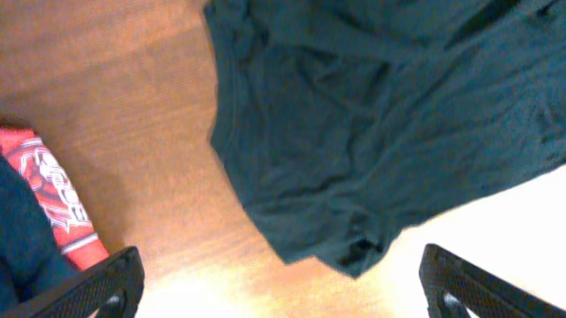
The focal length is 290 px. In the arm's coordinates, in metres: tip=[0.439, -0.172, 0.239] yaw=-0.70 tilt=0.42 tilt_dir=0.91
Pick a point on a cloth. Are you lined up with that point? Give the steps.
Cloth: pixel (392, 97)
Where the gripper would land: (287, 180)
Gap right in the image ≈ 0.120 m
Gap up in the image ≈ 0.098 m
Image right, in the arm's axes = (cos(yaw), sin(yaw)) = (cos(-0.70), sin(-0.70)) = (0.765, -0.644)
Image up, in the arm's axes = (-sin(yaw), cos(yaw)) = (0.644, 0.765)
Move = gap right * image right + gap up * image up = 0.120 * (0.765, -0.644) + 0.098 * (0.644, 0.765) = (0.155, -0.002) m
Goal = tip + move = (0.439, -0.172) + (0.155, -0.002) = (0.594, -0.174) m
Length of the move = sqrt(0.155^2 + (-0.002)^2) = 0.155 m
Lined up (within 0.02 m)? 0.155 >= 0.02, so no
